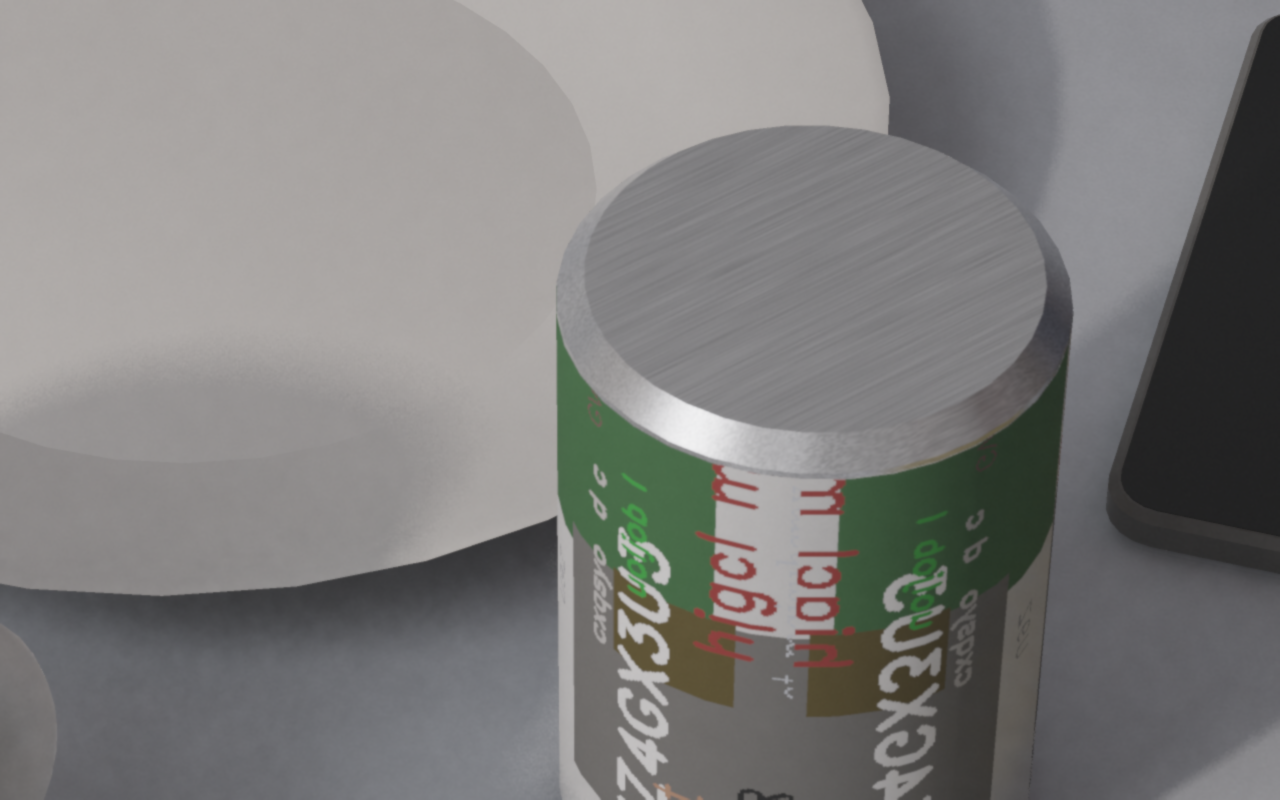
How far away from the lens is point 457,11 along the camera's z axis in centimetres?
90.0

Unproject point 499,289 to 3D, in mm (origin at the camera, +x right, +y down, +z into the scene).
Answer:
(-25, -19, 843)

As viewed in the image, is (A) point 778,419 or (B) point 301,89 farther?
(B) point 301,89

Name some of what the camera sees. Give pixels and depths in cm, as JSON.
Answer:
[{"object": "can", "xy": [806, 475], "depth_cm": 66.3}]

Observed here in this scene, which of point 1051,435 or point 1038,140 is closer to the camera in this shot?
point 1051,435

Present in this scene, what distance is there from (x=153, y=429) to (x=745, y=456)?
181mm

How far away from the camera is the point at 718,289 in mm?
685

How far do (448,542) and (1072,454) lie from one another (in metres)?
0.117

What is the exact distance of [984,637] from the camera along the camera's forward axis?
27.54 inches

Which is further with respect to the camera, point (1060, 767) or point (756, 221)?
point (1060, 767)

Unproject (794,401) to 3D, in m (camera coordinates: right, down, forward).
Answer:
(0.021, 0.000, 0.668)

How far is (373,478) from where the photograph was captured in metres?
0.801

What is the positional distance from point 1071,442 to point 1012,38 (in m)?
0.109

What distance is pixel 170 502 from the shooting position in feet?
2.615

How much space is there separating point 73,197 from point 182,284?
0.031m

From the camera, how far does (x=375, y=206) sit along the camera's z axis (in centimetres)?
85.9

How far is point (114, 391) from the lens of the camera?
82.3 centimetres

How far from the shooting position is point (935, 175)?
2.307 feet
